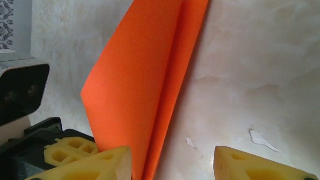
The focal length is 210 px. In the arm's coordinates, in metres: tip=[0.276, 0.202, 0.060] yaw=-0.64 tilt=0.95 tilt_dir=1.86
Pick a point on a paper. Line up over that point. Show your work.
Paper: pixel (135, 91)
Spot straight below the gripper: (234, 138)
Error right in the picture ≈ -0.041 m
Error up in the picture ≈ 0.028 m
Picture right, in the arm's axes = (cos(yaw), sin(yaw)) = (cos(-0.64), sin(-0.64)) = (0.802, -0.597)
Picture up, in the arm's axes = (-sin(yaw), cos(yaw)) = (0.597, 0.802)
Move = error right × picture right + error up × picture up = -0.041 × (0.802, -0.597) + 0.028 × (0.597, 0.802) = (-0.016, 0.047) m
Goal = tip + move = (0.276, 0.202) + (-0.016, 0.047) = (0.260, 0.249) m
Length of the move = √((-0.016)² + 0.047²) = 0.050 m
Already lined up (within 0.02 m)? 0.050 ≥ 0.02, so no
